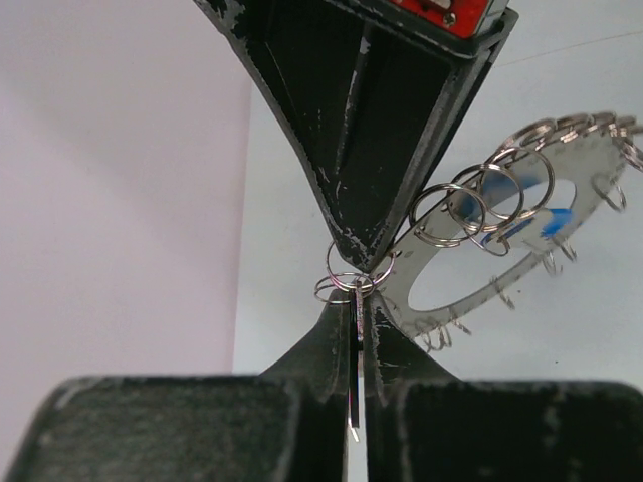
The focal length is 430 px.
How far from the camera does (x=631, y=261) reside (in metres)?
0.285

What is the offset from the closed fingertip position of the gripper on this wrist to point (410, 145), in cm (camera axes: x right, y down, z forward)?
(0.9, -4.4, -3.8)

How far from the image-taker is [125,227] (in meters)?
0.642

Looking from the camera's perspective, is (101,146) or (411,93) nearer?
(411,93)

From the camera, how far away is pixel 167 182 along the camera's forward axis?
0.667m

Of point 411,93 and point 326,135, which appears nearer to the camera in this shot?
point 411,93

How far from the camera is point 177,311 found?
27.58 inches

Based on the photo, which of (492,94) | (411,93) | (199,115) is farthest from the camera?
(199,115)

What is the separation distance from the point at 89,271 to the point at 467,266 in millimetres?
505

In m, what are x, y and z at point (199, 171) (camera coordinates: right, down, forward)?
(-0.188, -0.109, 0.696)

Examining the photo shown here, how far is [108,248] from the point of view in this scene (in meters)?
0.631

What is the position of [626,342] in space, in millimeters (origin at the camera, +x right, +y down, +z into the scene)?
(218, 73, 286)

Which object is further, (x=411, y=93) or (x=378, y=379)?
(x=411, y=93)

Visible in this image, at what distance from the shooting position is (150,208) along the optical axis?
0.658m

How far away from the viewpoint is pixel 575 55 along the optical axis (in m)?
0.318

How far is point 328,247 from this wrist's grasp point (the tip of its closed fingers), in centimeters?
40.6

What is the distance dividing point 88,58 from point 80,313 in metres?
0.338

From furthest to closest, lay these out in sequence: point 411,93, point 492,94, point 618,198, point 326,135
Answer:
1. point 492,94
2. point 618,198
3. point 326,135
4. point 411,93

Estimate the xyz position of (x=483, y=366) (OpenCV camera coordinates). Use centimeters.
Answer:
(14.7, 11.3, 37.7)

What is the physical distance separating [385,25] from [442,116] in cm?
2.3

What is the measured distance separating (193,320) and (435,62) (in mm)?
689

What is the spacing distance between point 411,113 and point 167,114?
622 mm

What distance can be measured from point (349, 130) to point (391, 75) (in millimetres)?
21

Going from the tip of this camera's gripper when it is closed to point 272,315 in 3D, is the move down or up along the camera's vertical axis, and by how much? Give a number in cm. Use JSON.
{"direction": "down", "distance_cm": 9.3}

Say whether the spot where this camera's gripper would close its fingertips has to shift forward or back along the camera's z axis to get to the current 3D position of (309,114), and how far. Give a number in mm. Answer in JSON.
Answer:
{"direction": "back", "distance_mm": 24}

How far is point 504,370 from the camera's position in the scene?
1.183 feet

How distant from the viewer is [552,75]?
332 millimetres
